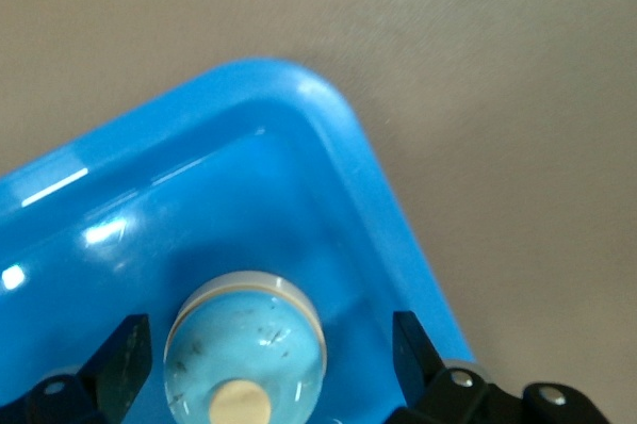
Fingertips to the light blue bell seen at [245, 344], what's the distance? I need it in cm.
3.2 cm
